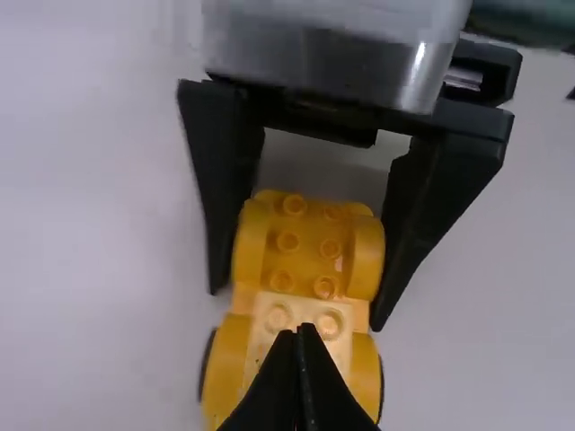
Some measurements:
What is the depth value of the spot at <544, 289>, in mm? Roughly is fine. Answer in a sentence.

The spot at <544, 289> lies at roughly 164 millimeters from the camera.

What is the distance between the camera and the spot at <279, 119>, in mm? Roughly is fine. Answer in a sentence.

Looking through the camera, the spot at <279, 119> is about 149 millimeters away.

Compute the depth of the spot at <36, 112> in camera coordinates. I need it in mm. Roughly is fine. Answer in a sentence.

In camera coordinates, the spot at <36, 112> has a depth of 180 millimeters.

